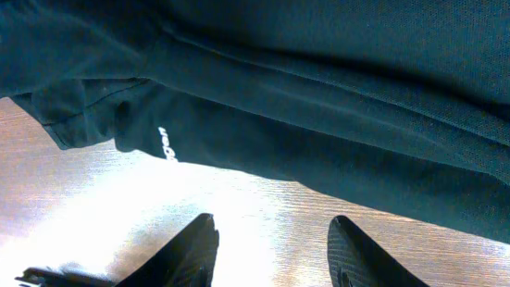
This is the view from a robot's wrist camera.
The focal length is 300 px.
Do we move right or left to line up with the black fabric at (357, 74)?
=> right
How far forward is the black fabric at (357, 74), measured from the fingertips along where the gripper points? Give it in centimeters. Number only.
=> 6.9
